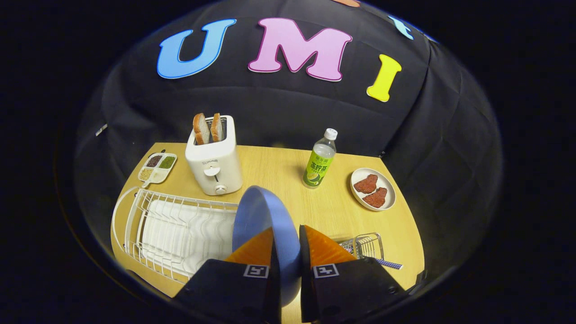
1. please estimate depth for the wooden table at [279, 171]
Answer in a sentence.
It's roughly 46.9 centimeters from the lens.
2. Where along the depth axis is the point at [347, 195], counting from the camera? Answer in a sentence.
That's 44.5 centimeters.
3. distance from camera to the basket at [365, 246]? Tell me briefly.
About 30.9 centimeters from the camera.
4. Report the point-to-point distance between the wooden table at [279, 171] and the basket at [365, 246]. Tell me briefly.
37.0 centimeters
